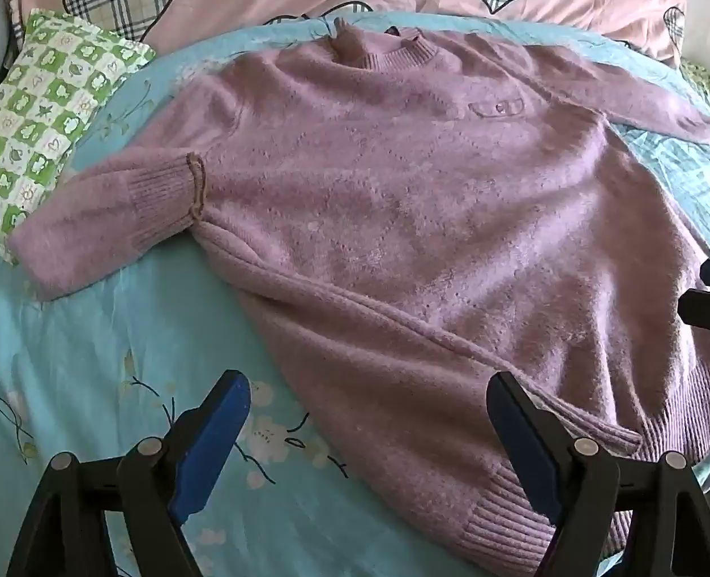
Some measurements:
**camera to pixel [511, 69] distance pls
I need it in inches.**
About 14.6 in.

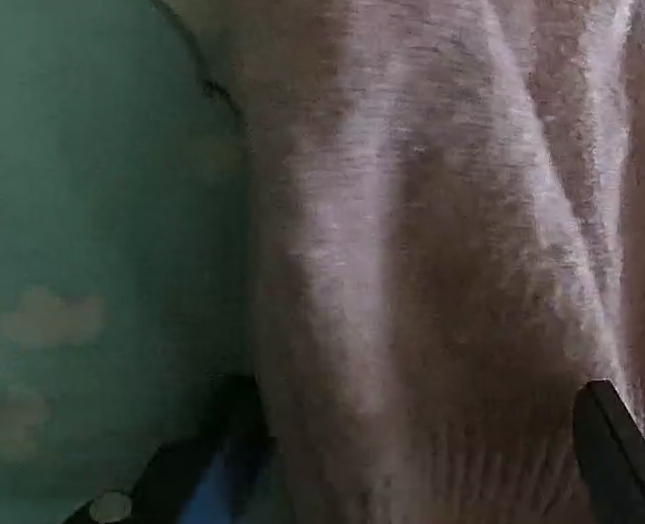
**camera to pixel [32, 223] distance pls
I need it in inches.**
About 3.7 in.

